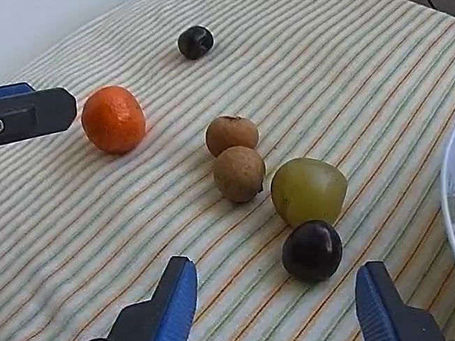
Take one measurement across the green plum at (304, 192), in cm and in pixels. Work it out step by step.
True size ≈ 3.3 cm
Opposite edges: (270, 192), (346, 192)
Size in pixels = 346 − 270 = 76 px
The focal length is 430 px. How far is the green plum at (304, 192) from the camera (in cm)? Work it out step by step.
Depth = focal length × true size ÷ size in pixels = 430 × 3.3 ÷ 76 = 18.7 cm
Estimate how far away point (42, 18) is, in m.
0.34
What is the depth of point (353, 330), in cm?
15.5
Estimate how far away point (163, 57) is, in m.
0.31
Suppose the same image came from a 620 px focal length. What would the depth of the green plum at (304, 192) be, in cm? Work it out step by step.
Depth = focal length × true size ÷ size in pixels = 620 × 3.3 ÷ 76 = 26.9 cm
